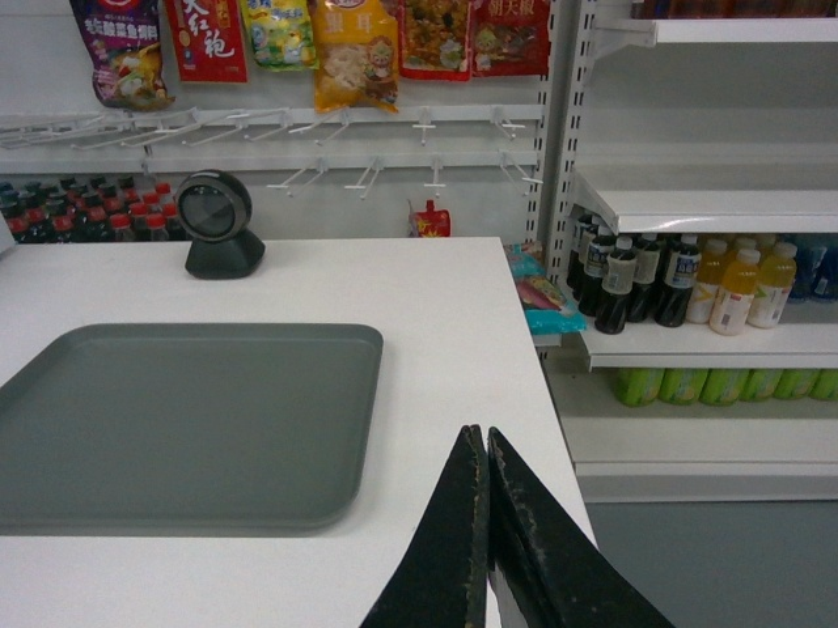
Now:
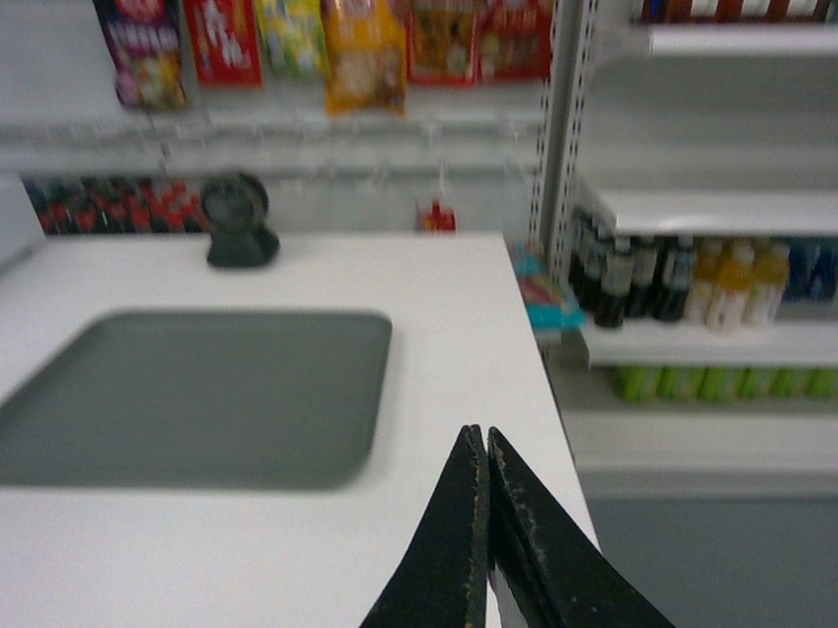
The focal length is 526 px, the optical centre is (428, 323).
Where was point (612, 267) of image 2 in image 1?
[613, 266]
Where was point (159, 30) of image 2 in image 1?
[138, 24]
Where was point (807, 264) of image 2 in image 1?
[812, 264]
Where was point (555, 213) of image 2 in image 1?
[554, 211]
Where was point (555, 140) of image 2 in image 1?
[554, 135]
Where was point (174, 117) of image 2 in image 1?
[156, 114]
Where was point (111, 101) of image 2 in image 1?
[89, 98]
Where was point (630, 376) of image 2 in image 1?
[631, 379]
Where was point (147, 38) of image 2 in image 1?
[125, 32]
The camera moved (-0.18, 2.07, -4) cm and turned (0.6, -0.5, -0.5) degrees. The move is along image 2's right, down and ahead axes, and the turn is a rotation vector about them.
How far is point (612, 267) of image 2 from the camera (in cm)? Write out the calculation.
In image 1: (613, 266)
Lens distortion: small
With the camera's turn undone = (613, 266) rotated by (-0.6, 0.5, 0.5) degrees = (618, 273)
Disparity in x = 618 - 612 = 6 px, too small to triangulate
Depth ~ 109.5 cm
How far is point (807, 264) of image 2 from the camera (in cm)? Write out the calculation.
In image 1: (812, 264)
Lens distortion: small
With the camera's turn undone = (812, 264) rotated by (-0.6, 0.5, 0.5) degrees = (819, 273)
Disparity in x = 819 - 807 = 12 px
Pixels from centre = 819 - 428 = 391 px
Depth = (focal length * move right - pixels from centre * move ahead) / disparity = (526 * (-0.18) - 391 * (-4)) / 12 = (-94.68 - (-1564)) / 12 = 1469.32 / 12 = 122.4 cm
